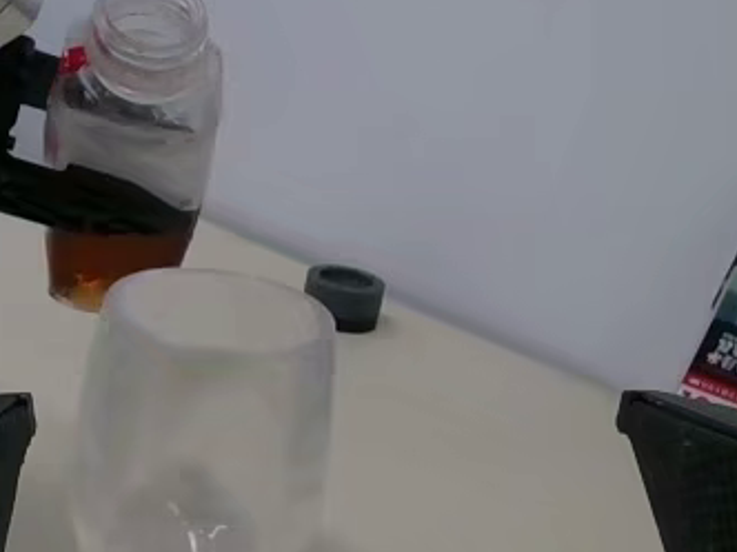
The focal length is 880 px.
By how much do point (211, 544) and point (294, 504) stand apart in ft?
0.086

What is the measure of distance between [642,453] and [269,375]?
0.415 feet

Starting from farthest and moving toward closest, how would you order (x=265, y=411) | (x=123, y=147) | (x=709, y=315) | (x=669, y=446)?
(x=709, y=315) → (x=123, y=147) → (x=265, y=411) → (x=669, y=446)

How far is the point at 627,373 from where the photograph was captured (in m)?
0.704

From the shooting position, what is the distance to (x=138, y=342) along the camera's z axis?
0.214m

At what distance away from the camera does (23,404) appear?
94 mm

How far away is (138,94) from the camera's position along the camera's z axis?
28.6 centimetres

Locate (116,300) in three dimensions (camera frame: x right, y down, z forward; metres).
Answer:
(-0.066, 0.006, 0.223)

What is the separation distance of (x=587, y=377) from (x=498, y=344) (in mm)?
76

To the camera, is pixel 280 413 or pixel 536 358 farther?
pixel 536 358

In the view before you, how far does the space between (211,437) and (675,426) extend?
13.9 cm

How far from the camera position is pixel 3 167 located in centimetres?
28.8

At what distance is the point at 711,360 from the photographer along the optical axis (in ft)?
1.967

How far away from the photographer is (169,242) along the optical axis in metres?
0.325

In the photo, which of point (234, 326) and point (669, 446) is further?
point (234, 326)

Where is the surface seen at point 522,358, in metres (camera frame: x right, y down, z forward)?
(0.123, 0.068, 0.729)

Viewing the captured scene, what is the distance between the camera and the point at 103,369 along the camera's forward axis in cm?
22.2
